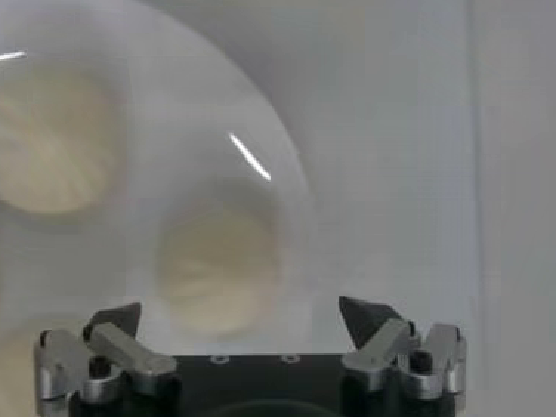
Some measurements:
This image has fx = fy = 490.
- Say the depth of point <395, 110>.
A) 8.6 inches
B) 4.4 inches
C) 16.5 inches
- C)
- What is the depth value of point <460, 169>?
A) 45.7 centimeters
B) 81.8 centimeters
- A)
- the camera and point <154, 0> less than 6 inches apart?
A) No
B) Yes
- A)
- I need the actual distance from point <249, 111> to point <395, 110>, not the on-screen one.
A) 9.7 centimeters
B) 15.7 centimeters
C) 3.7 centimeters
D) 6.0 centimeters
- B)
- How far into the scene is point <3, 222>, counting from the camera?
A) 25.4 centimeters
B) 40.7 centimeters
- A)
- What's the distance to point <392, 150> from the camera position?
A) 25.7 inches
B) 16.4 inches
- B)
